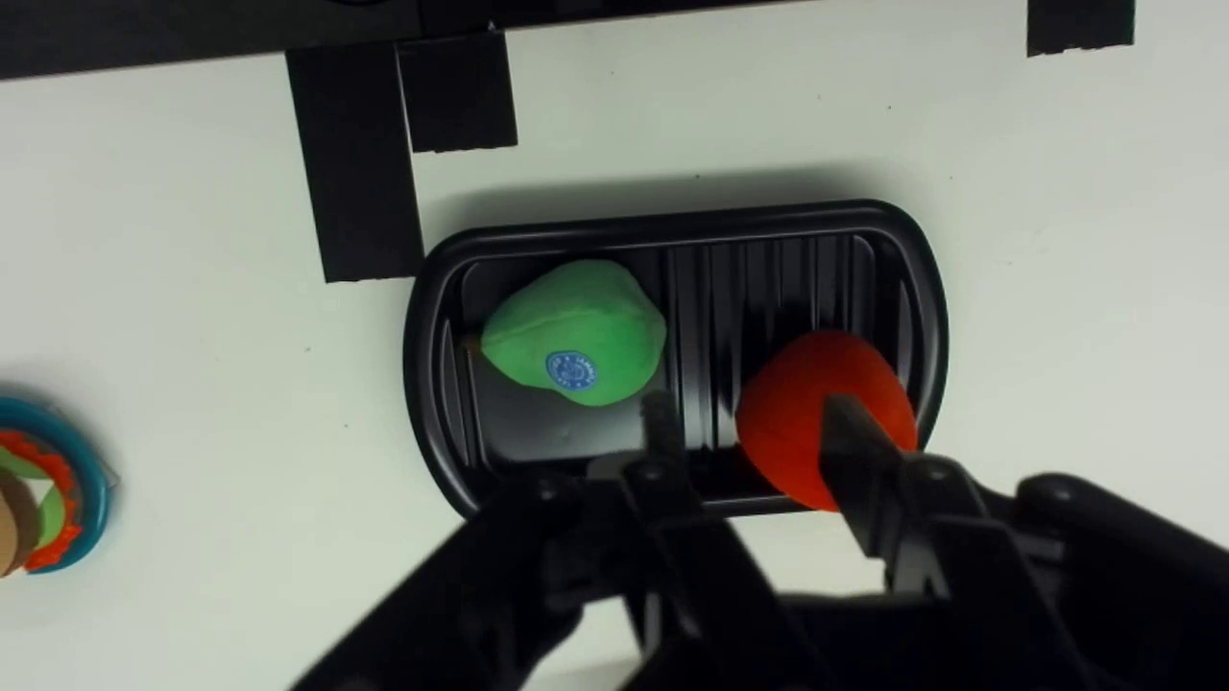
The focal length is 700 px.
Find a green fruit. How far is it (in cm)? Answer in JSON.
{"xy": [586, 327], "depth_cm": 28.9}
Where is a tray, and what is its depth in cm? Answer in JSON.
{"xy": [673, 228], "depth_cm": 31.6}
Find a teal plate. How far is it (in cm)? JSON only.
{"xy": [95, 504], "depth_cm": 35.5}
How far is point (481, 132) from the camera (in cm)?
33.0
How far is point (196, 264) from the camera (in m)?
0.34
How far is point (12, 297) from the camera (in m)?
0.34
